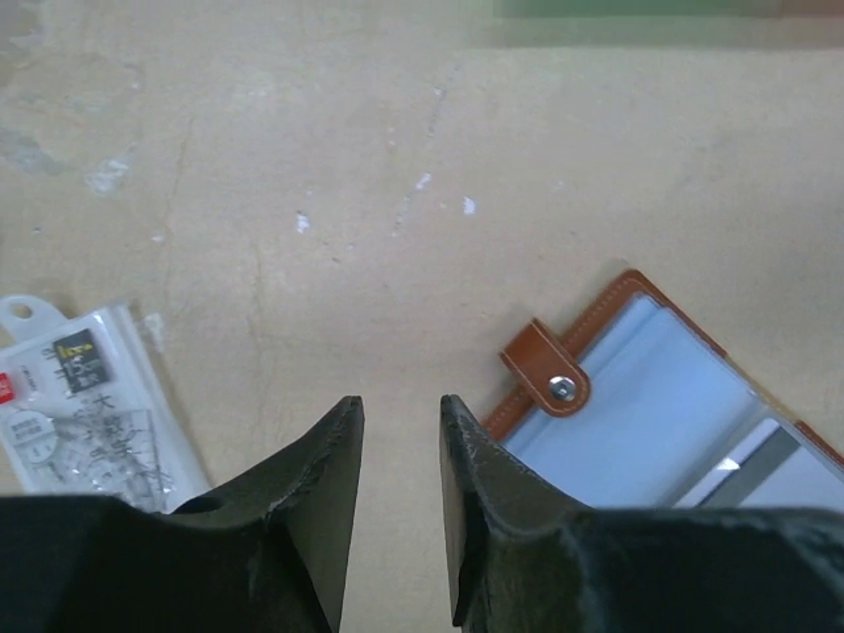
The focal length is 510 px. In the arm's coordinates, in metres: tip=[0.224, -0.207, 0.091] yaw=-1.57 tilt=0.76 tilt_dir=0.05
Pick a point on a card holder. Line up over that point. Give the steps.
Card holder: at (631, 412)
Where the gripper would land: (416, 366)
Offset right in the picture: about 0.090 m
Offset up in the picture: about -0.017 m
Picture right, in the arm's axes = (cos(yaw), sin(yaw)) = (cos(-1.57), sin(-1.57)) = (0.001, -1.000)
Picture up, in the arm's axes = (-sin(yaw), cos(yaw)) = (1.000, 0.001)
Move = offset right * picture right + offset up * picture up = 0.090 * (0.001, -1.000) + (-0.017) * (1.000, 0.001) = (-0.017, -0.090) m
Goal = tip + move = (0.224, -0.207) + (-0.017, -0.090) = (0.207, -0.297) m
Distance to move = sqrt((-0.017)^2 + (-0.090)^2) = 0.092 m
Lined up before moving (within 0.02 m)? 0.092 >= 0.02, so no
